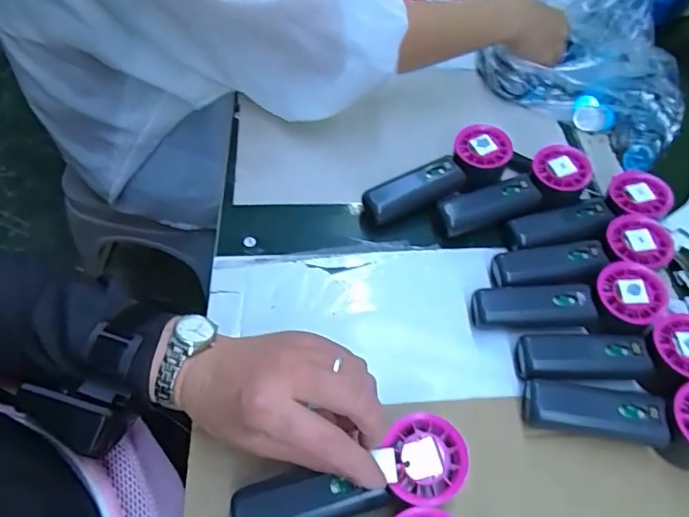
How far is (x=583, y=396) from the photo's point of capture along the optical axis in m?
0.361

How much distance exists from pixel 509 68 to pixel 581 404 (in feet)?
1.330

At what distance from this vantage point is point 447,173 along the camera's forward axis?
1.579 feet

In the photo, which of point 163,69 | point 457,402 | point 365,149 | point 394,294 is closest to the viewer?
point 457,402

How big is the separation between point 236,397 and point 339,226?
0.231 m

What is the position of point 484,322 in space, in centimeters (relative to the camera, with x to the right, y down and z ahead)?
(12.1, 5.5, 41.5)

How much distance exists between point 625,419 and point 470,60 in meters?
0.457

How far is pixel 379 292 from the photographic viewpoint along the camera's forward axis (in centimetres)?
45.0

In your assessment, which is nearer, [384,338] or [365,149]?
[384,338]

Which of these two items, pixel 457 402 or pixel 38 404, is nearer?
pixel 38 404

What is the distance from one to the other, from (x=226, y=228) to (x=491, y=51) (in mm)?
389

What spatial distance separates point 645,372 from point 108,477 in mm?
418

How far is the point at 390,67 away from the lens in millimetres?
464

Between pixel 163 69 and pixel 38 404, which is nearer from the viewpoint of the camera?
pixel 38 404

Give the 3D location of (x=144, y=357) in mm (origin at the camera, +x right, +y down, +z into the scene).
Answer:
(-132, 65, 332)

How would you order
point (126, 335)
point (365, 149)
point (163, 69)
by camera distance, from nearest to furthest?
point (126, 335)
point (163, 69)
point (365, 149)

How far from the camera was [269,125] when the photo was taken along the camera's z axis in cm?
56.7

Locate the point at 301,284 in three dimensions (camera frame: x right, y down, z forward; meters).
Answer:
(-0.038, 0.024, 0.449)

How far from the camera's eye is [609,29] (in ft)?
1.946

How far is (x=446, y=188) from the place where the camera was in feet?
1.587

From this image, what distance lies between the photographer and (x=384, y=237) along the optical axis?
476 mm

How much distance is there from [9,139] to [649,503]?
165.9cm

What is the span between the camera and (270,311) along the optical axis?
43.4cm
